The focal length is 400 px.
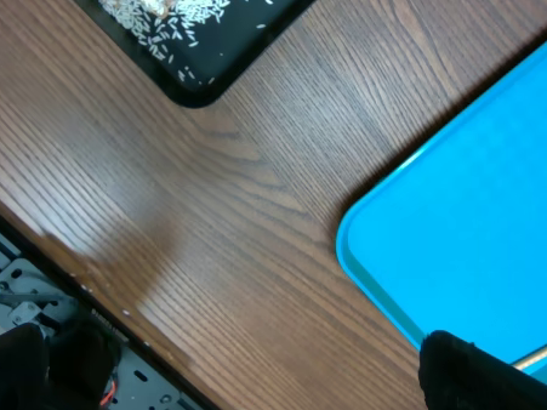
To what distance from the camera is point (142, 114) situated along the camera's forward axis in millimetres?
315

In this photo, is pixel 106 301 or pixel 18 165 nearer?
pixel 18 165

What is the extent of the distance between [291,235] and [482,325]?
0.221 metres

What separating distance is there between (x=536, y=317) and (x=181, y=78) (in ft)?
1.359

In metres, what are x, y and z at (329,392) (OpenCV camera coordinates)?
(0.059, 0.202, 0.428)

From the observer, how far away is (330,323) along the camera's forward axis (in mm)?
400

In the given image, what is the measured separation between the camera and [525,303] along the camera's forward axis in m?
0.413

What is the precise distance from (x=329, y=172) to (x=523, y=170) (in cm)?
17.2

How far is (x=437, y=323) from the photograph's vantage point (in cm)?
40.8

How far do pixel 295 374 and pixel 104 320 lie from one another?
0.667 feet

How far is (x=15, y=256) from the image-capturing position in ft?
1.019

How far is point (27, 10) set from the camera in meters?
0.281

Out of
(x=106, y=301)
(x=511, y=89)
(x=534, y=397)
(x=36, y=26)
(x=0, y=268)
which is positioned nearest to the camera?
(x=534, y=397)

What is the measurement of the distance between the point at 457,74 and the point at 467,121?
0.132 feet

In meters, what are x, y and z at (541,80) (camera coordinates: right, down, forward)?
(0.218, -0.102, 0.342)

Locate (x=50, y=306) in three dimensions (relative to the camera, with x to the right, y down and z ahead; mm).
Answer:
(-194, 88, 324)

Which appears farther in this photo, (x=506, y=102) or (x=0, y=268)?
(x=506, y=102)

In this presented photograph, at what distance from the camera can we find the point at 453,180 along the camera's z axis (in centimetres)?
36.2

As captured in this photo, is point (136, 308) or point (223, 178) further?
point (136, 308)

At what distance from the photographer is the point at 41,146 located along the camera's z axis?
31.3cm

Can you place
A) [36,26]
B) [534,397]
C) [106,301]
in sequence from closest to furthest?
[534,397], [36,26], [106,301]

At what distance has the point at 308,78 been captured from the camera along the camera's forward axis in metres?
0.321

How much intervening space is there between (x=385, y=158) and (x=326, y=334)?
0.603 feet
